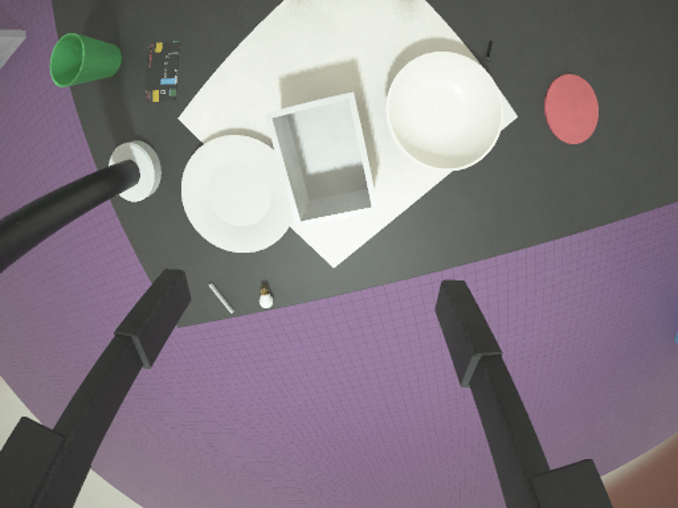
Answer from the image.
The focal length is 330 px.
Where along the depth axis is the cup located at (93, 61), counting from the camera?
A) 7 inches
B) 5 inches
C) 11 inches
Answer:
C
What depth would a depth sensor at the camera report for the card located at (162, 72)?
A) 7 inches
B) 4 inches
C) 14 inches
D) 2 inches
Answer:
C
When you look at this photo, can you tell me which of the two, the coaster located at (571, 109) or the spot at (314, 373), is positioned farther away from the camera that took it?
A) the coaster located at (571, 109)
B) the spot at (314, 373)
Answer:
B
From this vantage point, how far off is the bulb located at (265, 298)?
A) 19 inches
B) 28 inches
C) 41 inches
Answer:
A
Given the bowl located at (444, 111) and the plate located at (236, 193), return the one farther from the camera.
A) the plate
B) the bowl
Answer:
A
